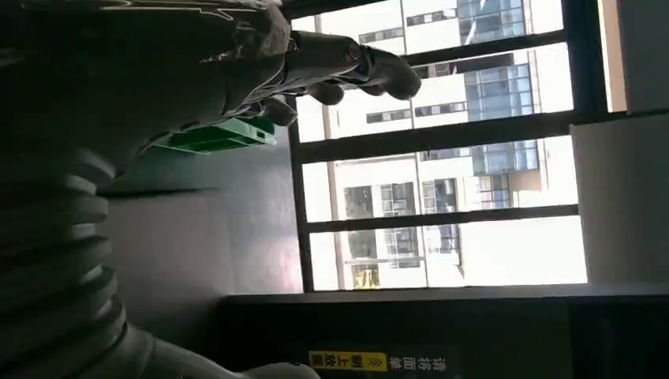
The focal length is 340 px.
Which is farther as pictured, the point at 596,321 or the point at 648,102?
the point at 648,102

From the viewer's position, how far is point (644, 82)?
176.4 centimetres

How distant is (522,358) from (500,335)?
3.1 centimetres

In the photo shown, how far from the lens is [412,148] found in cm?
222.2

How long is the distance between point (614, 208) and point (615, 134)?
0.400m

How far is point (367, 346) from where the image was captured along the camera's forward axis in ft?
1.276

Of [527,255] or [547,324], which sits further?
[527,255]

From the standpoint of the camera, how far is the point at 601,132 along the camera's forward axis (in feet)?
5.932

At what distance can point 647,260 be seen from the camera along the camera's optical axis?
5.614 ft

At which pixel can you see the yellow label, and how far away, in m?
(347, 362), 0.394 m

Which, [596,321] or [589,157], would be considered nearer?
[596,321]

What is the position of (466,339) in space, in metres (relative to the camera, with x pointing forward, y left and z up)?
(0.365, -0.138, -0.163)

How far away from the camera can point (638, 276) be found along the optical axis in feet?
5.634

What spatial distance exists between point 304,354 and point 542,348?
0.263 m

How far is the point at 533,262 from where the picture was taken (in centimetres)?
209.7

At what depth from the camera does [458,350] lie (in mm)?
366

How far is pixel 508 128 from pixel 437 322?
1.986 m

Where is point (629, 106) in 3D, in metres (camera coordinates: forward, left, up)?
(1.781, -1.545, 0.451)
